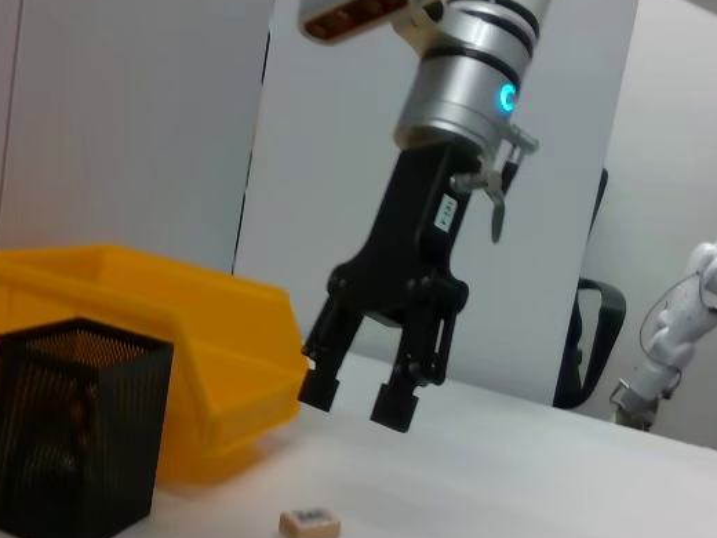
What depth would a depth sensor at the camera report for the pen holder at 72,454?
0.44 meters
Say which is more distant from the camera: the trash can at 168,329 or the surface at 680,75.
the surface at 680,75
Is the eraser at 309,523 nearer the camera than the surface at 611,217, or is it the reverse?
the eraser at 309,523
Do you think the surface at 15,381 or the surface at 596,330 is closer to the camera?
the surface at 15,381
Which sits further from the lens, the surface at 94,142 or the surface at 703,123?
the surface at 703,123
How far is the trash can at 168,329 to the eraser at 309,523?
0.15 meters
